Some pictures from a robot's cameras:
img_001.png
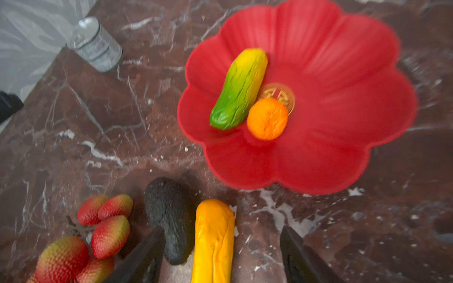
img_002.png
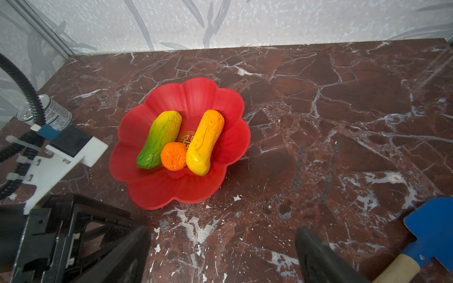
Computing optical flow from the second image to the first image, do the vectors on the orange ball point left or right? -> right
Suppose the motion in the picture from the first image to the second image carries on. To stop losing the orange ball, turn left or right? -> left
